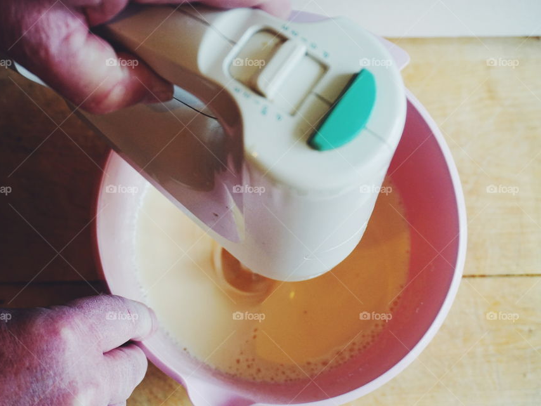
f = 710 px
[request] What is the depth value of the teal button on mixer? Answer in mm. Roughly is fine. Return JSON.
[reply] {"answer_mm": 325}
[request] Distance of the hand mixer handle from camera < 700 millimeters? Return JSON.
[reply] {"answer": true}
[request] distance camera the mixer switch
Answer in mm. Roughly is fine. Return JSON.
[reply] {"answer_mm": 328}
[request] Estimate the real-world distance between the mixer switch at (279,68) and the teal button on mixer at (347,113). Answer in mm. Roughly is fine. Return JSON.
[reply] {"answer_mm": 38}
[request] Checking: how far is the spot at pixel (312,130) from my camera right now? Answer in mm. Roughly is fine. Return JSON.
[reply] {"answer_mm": 327}
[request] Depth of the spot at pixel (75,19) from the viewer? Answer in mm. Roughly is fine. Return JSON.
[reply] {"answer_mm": 339}
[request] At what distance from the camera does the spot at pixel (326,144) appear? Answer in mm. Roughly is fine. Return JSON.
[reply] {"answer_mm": 323}
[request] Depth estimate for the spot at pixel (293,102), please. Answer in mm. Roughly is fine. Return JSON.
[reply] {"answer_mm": 332}
